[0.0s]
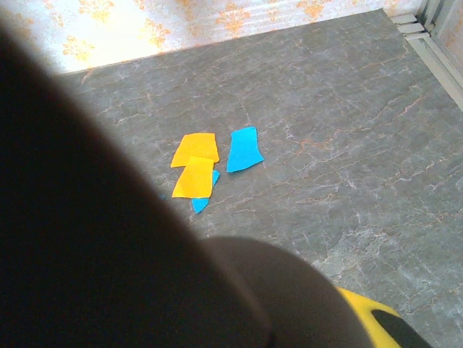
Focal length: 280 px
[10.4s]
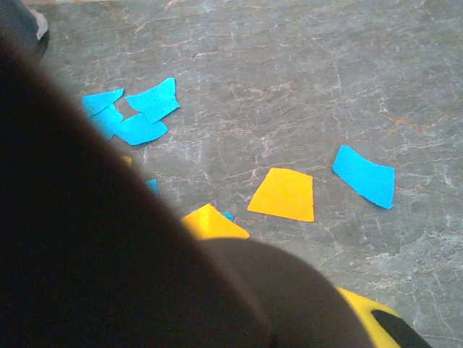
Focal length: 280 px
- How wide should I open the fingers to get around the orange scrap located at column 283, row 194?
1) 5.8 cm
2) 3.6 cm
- 1
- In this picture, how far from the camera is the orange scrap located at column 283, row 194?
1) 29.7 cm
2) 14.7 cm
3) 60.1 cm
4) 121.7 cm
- 1
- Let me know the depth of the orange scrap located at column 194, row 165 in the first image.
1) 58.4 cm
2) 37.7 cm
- 2
